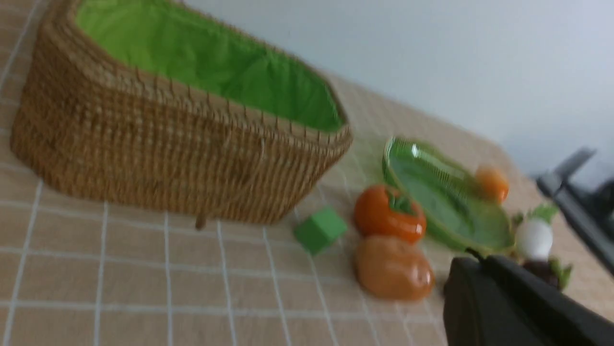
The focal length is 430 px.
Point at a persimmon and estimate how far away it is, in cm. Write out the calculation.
Pixel: (389, 215)
Edges: (354, 207), (425, 218)
Apparent span = √((425 − 354)² + (218 − 207)²) = 72 px
Real span ≈ 8.7 cm
Distance from the camera = focal length × real span ÷ apparent span = 430 × 8.7 ÷ 72 = 52.0 cm
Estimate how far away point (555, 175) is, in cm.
119.7
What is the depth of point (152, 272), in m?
0.343
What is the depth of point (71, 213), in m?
0.340
